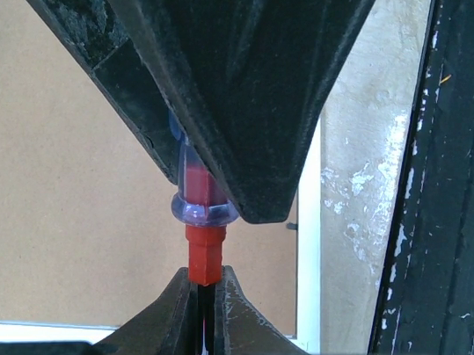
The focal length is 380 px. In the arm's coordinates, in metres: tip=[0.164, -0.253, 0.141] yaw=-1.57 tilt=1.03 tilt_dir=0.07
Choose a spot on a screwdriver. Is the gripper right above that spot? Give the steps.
Screwdriver: pixel (202, 207)
Going straight down, the gripper lands at: (208, 274)
Gap right in the image ≈ 0.006 m
Gap up in the image ≈ 0.017 m
Image right, in the arm's axes = (cos(yaw), sin(yaw)) = (cos(-1.57), sin(-1.57)) = (0.001, -1.000)
Image up, in the arm's axes = (-sin(yaw), cos(yaw)) = (1.000, 0.001)
Move = gap right × image right + gap up × image up = 0.006 × (0.001, -1.000) + 0.017 × (1.000, 0.001) = (0.017, -0.006) m
New position = tip + move = (0.164, -0.253) + (0.017, -0.006) = (0.181, -0.259) m
Length of the move = √(0.017² + (-0.006)²) = 0.018 m
Lined up (within 0.02 m)? 0.018 < 0.02, so yes
